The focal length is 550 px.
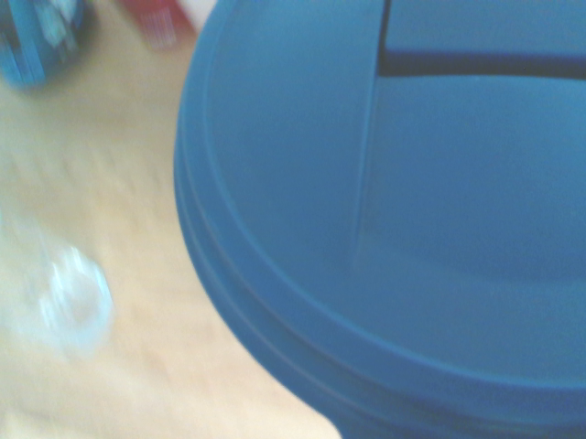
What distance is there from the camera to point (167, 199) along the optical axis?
0.495m

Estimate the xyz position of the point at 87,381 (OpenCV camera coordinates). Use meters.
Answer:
(-0.161, 0.131, 0.437)

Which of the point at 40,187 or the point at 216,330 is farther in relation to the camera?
the point at 40,187

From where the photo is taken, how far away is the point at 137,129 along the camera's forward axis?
546mm

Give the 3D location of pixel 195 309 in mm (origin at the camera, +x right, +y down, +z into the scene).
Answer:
(-77, 74, 434)

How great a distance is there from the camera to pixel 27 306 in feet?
1.608

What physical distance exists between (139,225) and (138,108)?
137mm

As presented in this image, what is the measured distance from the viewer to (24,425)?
0.436m

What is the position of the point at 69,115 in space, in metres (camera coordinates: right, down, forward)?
(-0.236, -0.104, 0.589)

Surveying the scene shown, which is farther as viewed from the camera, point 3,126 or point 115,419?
point 3,126

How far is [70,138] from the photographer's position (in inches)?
22.51

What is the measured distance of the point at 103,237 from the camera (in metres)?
0.499

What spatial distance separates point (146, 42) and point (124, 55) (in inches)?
1.14

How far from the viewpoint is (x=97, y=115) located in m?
0.575

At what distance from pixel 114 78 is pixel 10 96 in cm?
13.7

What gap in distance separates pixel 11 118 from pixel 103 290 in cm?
26.9

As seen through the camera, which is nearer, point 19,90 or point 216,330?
point 216,330

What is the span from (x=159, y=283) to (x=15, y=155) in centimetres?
25.3

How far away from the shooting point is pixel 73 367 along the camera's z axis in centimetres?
44.8

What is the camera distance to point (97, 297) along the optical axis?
18.54 inches

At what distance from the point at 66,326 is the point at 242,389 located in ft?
0.569
